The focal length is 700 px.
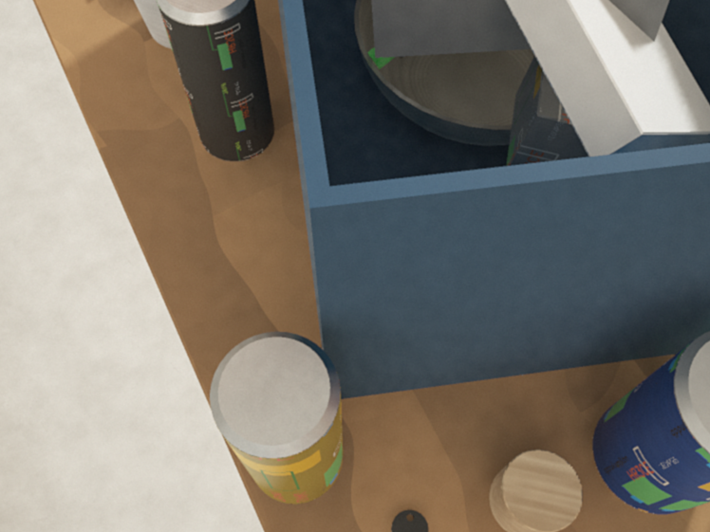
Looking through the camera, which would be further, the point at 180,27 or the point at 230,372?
the point at 180,27

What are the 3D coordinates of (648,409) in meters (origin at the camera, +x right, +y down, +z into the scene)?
(0.136, 0.067, 0.325)

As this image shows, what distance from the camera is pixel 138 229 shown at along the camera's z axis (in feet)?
1.53

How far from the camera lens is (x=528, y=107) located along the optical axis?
384mm

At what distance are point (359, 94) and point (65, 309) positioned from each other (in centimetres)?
91.6

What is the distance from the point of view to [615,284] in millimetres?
314

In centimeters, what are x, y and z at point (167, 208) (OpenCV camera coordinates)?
(-12.7, -3.9, 47.6)

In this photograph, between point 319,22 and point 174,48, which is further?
point 319,22

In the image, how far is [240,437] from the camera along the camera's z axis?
27.4cm

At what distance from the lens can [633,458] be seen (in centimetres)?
34.8

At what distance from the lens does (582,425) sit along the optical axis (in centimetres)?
41.1

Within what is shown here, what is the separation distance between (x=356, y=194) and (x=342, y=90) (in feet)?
1.03

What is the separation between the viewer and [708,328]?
0.39 m

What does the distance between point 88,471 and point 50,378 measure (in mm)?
178

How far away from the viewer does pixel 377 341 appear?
33.7 cm

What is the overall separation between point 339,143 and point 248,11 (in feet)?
0.43

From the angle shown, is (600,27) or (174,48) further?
(174,48)
